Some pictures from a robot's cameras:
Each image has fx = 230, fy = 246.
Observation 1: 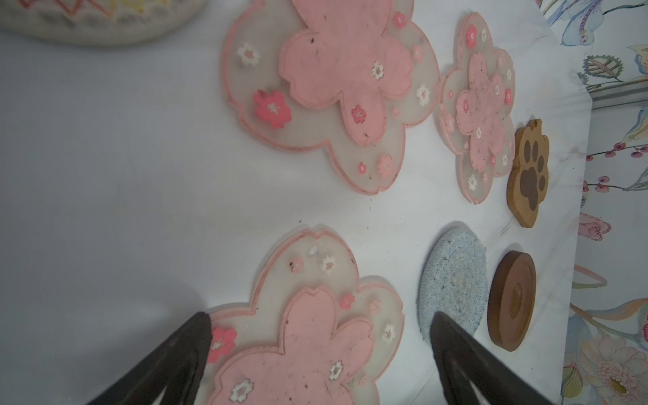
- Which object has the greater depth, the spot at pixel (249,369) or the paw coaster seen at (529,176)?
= paw coaster seen at (529,176)
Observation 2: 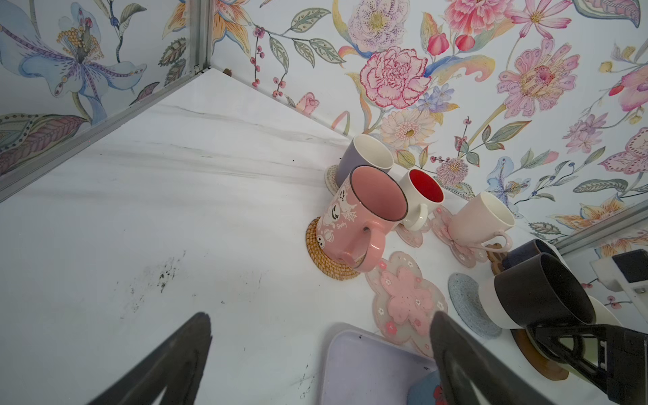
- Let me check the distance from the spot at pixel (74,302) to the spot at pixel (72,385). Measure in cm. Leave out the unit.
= 6.4
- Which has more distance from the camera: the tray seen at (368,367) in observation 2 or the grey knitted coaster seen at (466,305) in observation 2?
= grey knitted coaster
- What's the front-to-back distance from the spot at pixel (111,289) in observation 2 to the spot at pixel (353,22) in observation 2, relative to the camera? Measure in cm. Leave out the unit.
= 26.1
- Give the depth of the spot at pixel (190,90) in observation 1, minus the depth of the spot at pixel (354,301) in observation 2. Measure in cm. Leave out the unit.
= -23.2
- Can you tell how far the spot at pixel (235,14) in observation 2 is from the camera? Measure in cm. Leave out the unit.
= 50.8
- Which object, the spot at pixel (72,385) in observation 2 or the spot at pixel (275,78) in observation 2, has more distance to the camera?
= spot at pixel (275,78) in observation 2
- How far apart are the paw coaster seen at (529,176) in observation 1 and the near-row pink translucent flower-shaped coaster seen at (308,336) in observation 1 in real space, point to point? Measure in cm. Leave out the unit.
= 31.9
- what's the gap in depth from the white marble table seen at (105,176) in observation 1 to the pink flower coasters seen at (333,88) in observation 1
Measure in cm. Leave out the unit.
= 4.7
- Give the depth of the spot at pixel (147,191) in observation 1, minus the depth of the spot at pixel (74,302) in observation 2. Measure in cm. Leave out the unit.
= -12.2
